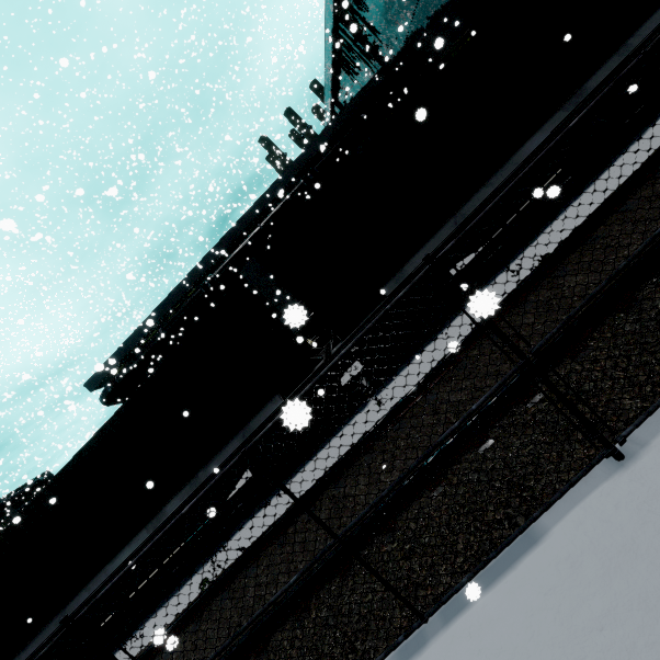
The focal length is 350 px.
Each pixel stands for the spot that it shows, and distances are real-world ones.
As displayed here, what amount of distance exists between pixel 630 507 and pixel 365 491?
3.34m

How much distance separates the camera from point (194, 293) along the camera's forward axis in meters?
24.3

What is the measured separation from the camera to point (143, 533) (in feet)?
27.3

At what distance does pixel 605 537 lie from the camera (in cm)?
241

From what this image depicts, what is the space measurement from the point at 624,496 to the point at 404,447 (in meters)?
2.99

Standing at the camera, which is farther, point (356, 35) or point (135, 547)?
point (356, 35)

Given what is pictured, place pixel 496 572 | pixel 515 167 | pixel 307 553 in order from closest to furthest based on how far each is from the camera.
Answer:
pixel 496 572, pixel 307 553, pixel 515 167

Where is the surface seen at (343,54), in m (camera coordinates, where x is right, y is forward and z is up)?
(1.01, 27.46, 21.25)

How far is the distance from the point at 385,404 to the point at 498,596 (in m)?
4.79

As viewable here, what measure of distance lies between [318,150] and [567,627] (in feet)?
85.7

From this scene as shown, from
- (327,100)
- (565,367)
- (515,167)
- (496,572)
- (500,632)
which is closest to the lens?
(500,632)

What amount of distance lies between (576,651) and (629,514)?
944mm

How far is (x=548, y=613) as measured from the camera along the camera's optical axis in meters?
2.33

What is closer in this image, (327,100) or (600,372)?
(600,372)

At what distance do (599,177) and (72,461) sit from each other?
44.8 ft

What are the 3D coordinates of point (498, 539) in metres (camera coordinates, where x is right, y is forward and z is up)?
(1.44, 3.02, -1.82)

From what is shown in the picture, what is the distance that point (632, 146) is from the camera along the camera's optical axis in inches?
299

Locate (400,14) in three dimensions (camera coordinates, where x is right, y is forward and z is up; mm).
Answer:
(3983, 20281, 17876)

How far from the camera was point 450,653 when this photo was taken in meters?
2.61

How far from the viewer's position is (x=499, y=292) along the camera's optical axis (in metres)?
7.26

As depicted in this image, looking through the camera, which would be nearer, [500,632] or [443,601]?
[500,632]

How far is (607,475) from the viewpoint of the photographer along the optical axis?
276 cm

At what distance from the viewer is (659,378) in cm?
279
